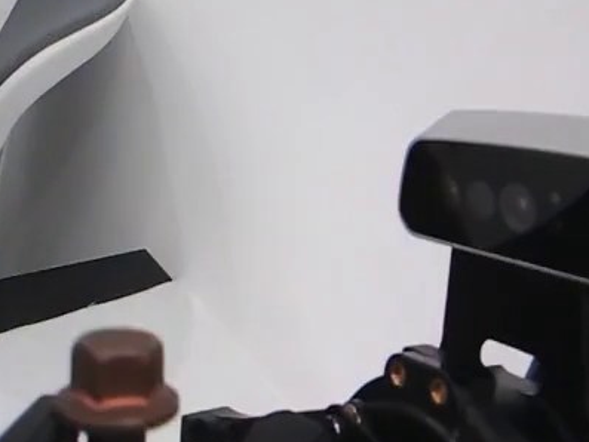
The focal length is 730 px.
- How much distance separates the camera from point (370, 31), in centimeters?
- Somewhere near 52.0 cm.
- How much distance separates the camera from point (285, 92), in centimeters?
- Somewhere near 55.5 cm.
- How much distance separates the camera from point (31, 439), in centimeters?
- Somewhere near 10.5 cm.
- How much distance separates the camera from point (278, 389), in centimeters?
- Somewhere near 56.8 cm.
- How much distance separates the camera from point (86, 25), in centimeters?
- Somewhere near 46.0 cm.
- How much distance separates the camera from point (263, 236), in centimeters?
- Somewhere near 57.0 cm.
